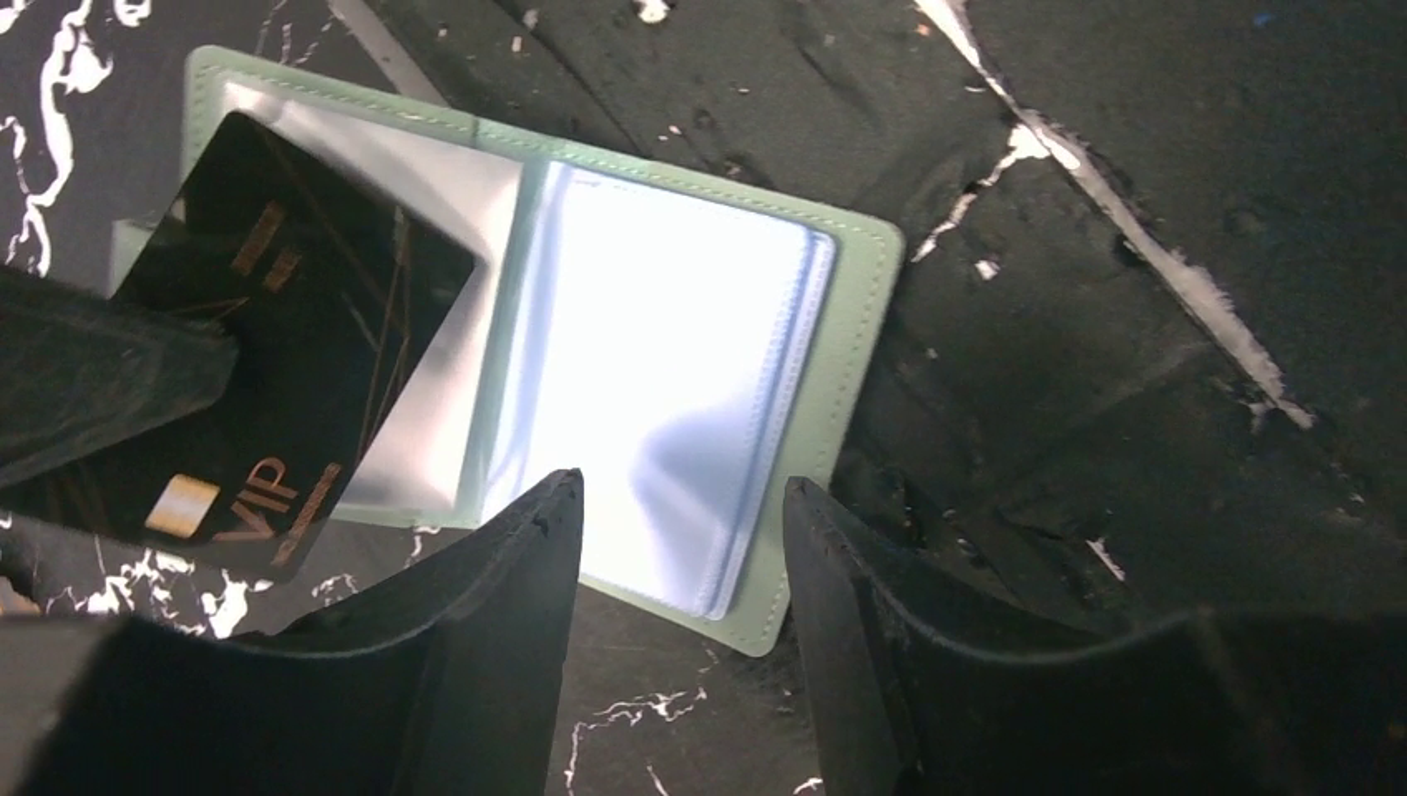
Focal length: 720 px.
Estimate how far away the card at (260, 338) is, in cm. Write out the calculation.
True span ≈ 8.3 cm
Edge pixels: (140, 543), (353, 183)
Span in pixels = √((353 − 140)² + (543 − 183)²) = 418 px
Depth = focal length × true span ÷ span in pixels = 720 × 8.3 ÷ 418 = 14.3 cm
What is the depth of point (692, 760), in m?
0.190
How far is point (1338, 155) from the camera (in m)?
0.116
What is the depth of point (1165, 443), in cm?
13.6
